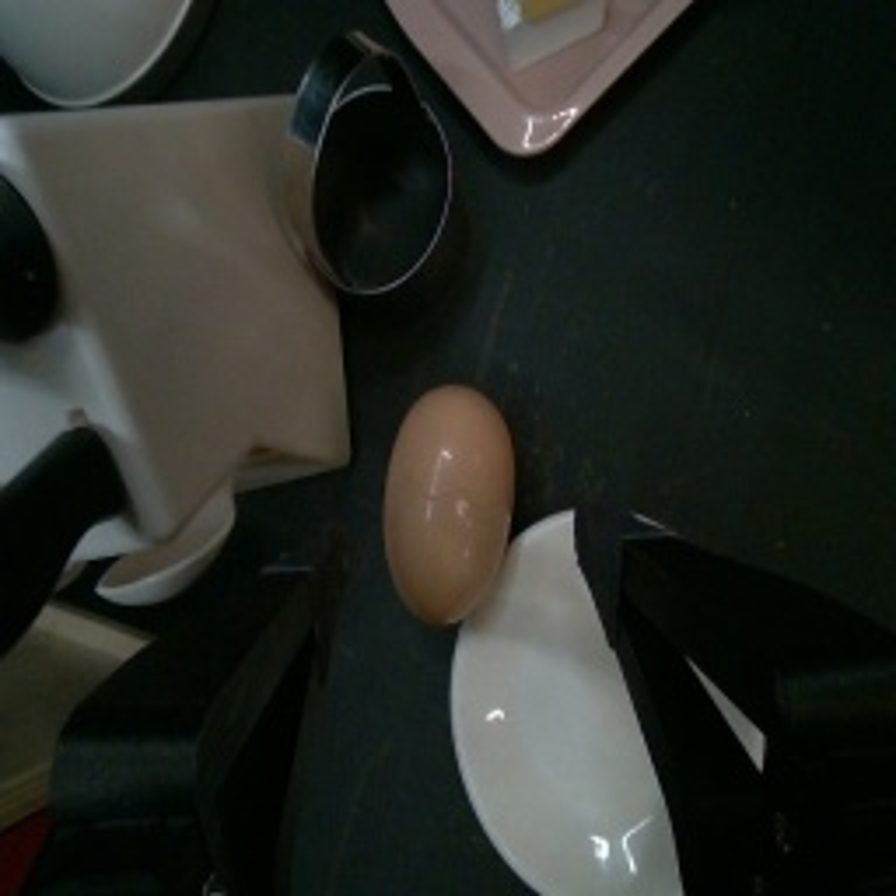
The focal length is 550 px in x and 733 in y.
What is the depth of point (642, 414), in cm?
21.6
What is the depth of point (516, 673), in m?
0.200
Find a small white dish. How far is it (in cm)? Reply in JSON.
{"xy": [579, 708], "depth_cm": 19.5}
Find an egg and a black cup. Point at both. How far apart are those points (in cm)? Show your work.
Egg: at (449, 502), depth ~ 18.3 cm
Black cup: at (365, 169), depth ~ 24.9 cm
Offset in the image plane ~ 11.6 cm
Depth offset = 24.9 - 18.3 = 6.6 cm
Total distance = sqrt(offset in the image plane**2 + depth offset**2) = sqrt(11.6**2 + 6.6**2) = 13.3 cm
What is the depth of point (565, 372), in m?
0.225
